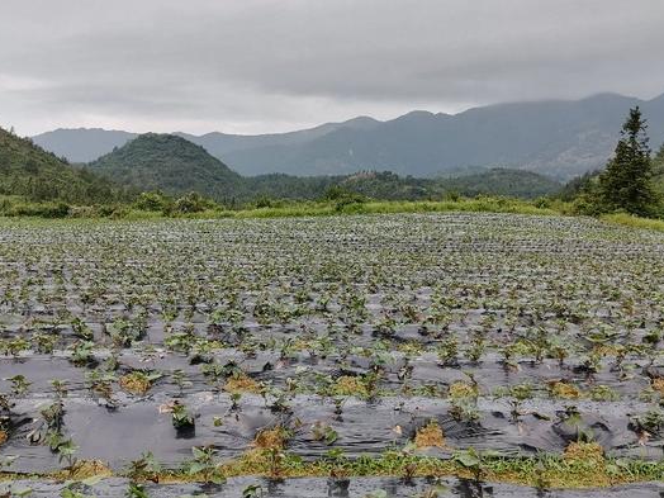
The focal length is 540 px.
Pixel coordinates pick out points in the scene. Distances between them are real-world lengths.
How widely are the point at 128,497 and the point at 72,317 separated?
6.61 meters

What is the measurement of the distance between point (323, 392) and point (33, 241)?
2191cm

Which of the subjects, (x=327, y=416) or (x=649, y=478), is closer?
(x=649, y=478)

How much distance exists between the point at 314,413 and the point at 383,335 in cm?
325

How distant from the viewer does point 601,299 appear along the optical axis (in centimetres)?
1205

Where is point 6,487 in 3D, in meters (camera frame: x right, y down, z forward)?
(-2.71, 1.98, 4.50)

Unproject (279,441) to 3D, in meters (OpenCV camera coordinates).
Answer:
(-0.52, 1.89, 5.39)

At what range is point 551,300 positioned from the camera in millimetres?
11563

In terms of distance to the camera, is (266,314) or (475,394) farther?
(266,314)

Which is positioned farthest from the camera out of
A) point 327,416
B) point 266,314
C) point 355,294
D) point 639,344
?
point 355,294

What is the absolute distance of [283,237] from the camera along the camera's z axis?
83.3 feet

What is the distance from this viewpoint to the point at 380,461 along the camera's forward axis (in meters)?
5.12

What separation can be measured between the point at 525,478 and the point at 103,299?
9592 mm

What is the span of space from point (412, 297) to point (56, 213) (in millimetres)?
38182

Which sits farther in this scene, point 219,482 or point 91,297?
point 91,297

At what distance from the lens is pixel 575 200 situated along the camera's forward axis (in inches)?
1958

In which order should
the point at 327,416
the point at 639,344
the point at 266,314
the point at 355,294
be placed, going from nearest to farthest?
the point at 327,416
the point at 639,344
the point at 266,314
the point at 355,294

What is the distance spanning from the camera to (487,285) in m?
13.4

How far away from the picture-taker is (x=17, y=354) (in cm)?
779

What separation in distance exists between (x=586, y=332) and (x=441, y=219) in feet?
90.9

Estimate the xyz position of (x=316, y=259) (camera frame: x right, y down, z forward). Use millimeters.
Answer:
(-531, 329, 17825)

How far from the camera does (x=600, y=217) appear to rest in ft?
145

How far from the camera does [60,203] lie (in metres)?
42.8
